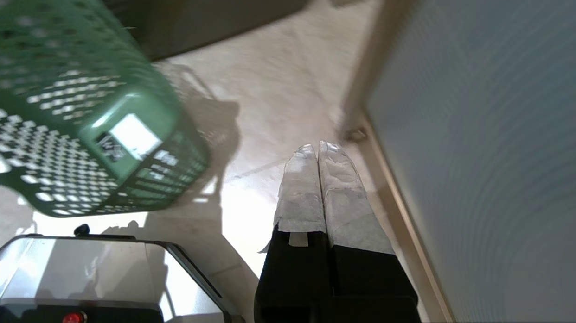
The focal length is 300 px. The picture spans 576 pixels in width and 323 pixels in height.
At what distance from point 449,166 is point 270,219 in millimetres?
421

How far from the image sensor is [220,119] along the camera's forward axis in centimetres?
77.4

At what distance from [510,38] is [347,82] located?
1.726 feet

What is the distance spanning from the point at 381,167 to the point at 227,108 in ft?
1.351

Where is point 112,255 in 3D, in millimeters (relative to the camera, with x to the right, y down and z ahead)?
(-268, 145, 457)

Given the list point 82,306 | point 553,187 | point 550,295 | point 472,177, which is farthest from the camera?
point 82,306

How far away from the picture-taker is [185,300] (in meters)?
0.446

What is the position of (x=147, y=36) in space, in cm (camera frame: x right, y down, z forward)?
(-33.4, -29.8, 71.6)

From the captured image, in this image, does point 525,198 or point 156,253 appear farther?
point 156,253

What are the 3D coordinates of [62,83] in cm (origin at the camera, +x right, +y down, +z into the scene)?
(-49.2, -17.0, 65.4)

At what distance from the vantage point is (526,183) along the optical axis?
0.995 feet

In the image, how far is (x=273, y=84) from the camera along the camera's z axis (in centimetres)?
79.3

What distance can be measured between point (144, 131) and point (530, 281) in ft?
2.633

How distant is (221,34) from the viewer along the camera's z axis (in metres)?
0.782

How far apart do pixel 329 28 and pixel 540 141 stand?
667 millimetres

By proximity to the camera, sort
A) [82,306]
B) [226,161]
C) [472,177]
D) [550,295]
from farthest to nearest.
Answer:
[226,161]
[82,306]
[472,177]
[550,295]

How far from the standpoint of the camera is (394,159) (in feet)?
1.975

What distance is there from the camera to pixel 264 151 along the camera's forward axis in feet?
2.466

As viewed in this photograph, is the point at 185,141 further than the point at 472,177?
Yes

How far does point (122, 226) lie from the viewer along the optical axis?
2.352ft

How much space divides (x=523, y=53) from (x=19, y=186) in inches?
25.10

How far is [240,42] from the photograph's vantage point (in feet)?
2.693
